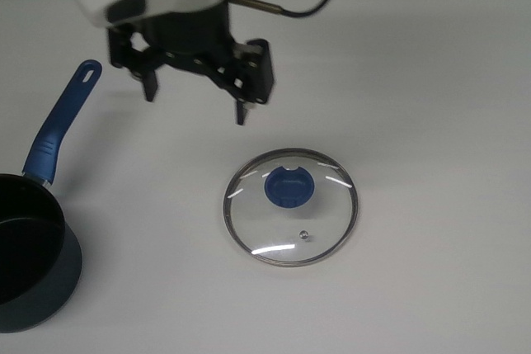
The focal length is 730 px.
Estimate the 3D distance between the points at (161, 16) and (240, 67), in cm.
11.5
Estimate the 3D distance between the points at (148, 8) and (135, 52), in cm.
14.9
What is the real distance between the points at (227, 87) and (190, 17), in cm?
10.1
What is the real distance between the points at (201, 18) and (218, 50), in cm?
5.5
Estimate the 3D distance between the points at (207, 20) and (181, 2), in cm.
3.7
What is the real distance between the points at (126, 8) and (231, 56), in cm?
12.0
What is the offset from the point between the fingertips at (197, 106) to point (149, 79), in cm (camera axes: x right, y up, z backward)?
-4.0, 2.0, 2.8
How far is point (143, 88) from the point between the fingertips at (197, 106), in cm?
5.4
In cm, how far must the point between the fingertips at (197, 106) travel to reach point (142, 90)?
5.5
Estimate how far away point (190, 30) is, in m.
0.600
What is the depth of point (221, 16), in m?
0.607
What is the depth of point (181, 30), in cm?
59.8
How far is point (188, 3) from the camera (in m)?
0.566
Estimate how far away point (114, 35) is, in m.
0.655
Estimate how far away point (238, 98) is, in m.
0.697
